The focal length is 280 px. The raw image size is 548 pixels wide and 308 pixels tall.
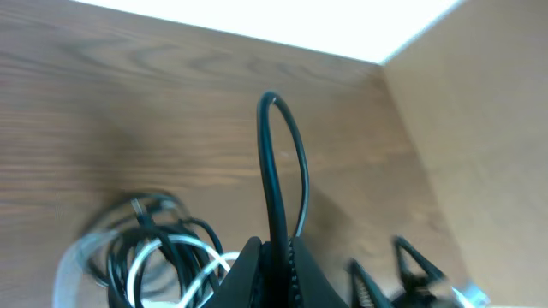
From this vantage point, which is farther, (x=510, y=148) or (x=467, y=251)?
(x=467, y=251)

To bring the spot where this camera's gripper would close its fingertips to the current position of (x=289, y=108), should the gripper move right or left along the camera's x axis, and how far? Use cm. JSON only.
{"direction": "right", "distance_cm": 3.3}

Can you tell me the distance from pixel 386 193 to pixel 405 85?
39.8 cm

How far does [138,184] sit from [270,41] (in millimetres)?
477

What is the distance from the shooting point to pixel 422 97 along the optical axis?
2.837ft

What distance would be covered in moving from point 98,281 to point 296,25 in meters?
0.64

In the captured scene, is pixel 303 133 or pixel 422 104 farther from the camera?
pixel 422 104

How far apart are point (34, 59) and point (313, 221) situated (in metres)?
0.53

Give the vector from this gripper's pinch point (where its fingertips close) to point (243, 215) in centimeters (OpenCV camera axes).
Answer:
(-5.5, 7.2, 39.0)

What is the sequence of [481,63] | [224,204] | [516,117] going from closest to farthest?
[224,204] → [516,117] → [481,63]

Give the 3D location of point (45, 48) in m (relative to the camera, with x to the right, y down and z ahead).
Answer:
(-0.345, -0.159, 0.412)

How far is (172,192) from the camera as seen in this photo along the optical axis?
0.43 m

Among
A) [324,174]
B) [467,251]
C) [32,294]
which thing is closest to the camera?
[32,294]

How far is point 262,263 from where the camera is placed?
3.18 inches

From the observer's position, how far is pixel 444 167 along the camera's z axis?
831 mm

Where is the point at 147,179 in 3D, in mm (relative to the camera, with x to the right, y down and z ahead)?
(-195, 38, 422)

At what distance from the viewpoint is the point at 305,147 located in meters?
0.63

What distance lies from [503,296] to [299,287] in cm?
96.8

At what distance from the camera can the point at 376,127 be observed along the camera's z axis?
2.685 ft

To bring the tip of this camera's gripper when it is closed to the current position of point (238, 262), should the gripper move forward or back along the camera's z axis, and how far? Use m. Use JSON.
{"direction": "back", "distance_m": 0.021}

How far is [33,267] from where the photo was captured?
12.53 inches

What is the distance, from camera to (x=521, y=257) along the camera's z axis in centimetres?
70.0

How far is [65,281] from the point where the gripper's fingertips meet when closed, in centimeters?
36.2

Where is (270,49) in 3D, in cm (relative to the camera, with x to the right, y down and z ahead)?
(-1.4, -26.1, 69.0)

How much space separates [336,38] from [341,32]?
0.071ft

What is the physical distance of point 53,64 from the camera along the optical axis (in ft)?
1.34
